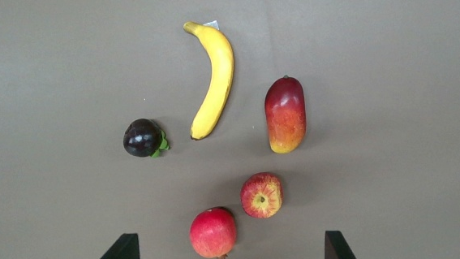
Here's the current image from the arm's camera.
Prompt: In a horizontally flipped copy of this image, which side of the elongated dark red fruit seen at column 285, row 104 would the plain red round fruit seen at column 212, row 228 be on, right or left?
Options: right | left
Response: right

Prompt: If the robot exchanged the positions of the elongated dark red fruit seen at column 285, row 104 and the banana, would the elongated dark red fruit seen at column 285, row 104 appear on the right or left of the banana?
Options: left | right
Response: left

Prompt: Trimming the picture strip by strip from its bottom, does the banana survive longer than the elongated dark red fruit seen at column 285, row 104?
Options: no | yes
Response: yes

